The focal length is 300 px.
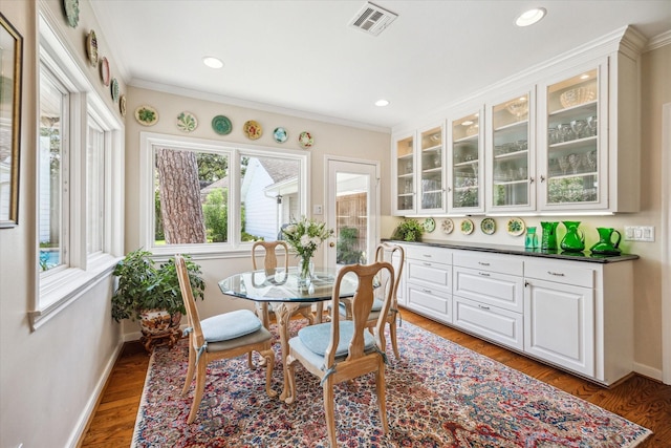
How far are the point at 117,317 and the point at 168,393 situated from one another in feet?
2.83

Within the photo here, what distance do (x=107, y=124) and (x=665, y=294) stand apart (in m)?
4.61

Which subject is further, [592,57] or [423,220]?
[423,220]

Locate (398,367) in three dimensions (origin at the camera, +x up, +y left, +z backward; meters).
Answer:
(-1.16, -0.51, -2.38)

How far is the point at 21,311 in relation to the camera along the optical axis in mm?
1102

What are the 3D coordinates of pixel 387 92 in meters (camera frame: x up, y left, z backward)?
(1.41, -0.56, -3.18)

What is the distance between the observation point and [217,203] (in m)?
3.41

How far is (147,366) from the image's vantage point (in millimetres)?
2418

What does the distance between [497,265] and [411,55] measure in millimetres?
2012

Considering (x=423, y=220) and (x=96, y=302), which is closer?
(x=96, y=302)

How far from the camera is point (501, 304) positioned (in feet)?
8.92

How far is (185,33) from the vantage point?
217 centimetres

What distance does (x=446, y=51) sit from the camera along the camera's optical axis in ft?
7.84

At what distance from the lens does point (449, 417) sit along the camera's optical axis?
5.88ft

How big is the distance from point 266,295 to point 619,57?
3046mm

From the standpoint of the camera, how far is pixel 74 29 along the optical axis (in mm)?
1598

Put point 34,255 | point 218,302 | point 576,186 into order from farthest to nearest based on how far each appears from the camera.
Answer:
point 218,302
point 576,186
point 34,255

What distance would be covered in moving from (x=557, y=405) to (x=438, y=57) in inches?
106

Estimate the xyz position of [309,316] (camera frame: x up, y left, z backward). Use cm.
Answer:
(-85, 24, -272)

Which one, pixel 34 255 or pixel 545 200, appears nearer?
pixel 34 255

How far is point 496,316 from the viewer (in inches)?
109

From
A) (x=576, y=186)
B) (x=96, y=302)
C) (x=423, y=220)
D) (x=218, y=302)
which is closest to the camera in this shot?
(x=96, y=302)

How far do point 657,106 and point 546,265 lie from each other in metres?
1.44
